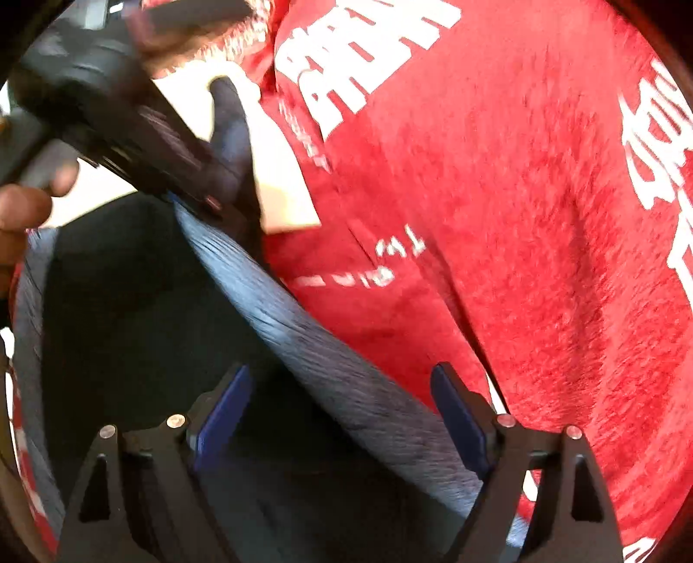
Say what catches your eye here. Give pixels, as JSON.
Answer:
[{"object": "band", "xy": [302, 338]}]

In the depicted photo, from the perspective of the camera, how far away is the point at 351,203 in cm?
31.5

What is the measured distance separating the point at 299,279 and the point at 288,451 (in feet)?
0.518

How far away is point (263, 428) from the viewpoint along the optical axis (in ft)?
0.496

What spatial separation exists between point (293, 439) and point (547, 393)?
8.28 inches

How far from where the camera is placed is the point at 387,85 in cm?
24.7

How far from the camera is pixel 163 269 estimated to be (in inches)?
7.00

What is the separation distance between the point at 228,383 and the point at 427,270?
0.233 meters

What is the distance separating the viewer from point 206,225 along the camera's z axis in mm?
129

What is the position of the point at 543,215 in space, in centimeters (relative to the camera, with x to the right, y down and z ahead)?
(16.5, -6.4, 16.2)

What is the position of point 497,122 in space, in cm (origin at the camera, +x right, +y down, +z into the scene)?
(14.8, -16.2, 17.8)

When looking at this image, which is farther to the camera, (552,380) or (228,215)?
(552,380)

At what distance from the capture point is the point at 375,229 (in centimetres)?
30.5

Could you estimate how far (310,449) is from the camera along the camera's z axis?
0.153 metres

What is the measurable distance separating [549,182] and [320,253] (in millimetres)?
235

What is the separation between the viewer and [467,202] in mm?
215

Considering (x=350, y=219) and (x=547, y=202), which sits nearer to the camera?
(x=547, y=202)
